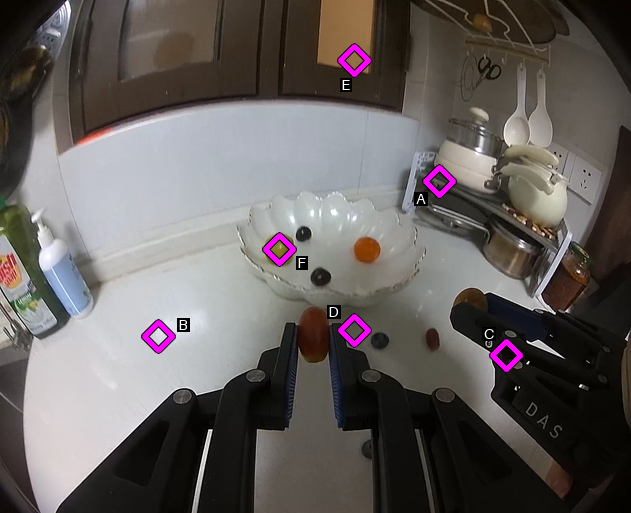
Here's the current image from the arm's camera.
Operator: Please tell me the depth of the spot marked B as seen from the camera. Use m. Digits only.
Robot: 0.266
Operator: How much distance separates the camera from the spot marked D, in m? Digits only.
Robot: 0.303
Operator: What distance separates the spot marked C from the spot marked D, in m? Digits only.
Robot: 0.231
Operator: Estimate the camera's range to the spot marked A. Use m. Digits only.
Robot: 0.460
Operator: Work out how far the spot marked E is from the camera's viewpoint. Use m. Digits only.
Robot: 0.406
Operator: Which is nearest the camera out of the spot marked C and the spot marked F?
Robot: spot marked C
